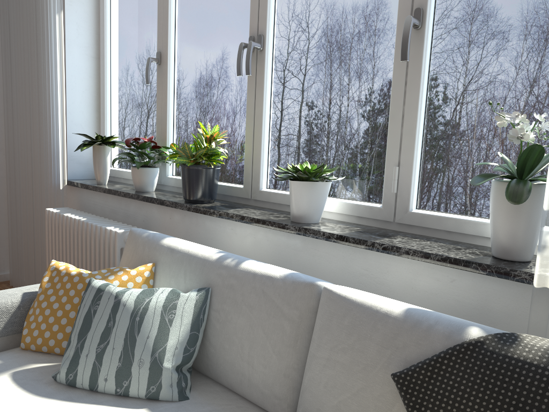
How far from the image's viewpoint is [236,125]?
2352 mm

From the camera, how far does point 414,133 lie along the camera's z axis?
65.9 inches

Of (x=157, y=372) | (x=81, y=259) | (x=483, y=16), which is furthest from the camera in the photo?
(x=81, y=259)

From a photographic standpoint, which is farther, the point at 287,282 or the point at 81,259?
the point at 81,259

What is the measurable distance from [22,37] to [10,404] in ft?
9.01

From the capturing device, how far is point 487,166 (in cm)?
155

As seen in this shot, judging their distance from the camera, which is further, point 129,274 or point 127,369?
point 129,274

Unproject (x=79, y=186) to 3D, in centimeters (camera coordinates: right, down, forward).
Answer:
(-121, -17, 295)

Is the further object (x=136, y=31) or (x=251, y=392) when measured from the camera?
(x=136, y=31)

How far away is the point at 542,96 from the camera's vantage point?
1426 mm

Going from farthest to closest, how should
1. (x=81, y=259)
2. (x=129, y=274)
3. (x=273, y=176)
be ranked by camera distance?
(x=81, y=259), (x=273, y=176), (x=129, y=274)

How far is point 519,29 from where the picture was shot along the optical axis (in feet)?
4.77

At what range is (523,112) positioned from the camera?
1.46 metres

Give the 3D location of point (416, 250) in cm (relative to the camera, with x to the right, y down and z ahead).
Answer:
(43, 11, 143)

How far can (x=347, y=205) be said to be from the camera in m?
1.89

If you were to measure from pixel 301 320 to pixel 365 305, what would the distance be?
217 mm

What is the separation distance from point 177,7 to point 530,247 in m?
2.17

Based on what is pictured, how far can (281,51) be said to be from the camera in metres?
2.12

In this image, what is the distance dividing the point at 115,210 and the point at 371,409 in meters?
2.03

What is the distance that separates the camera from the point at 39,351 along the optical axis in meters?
1.67

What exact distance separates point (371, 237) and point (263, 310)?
1.49 ft

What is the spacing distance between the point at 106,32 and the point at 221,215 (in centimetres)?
181

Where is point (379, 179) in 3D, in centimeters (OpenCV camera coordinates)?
(40, -13, 183)
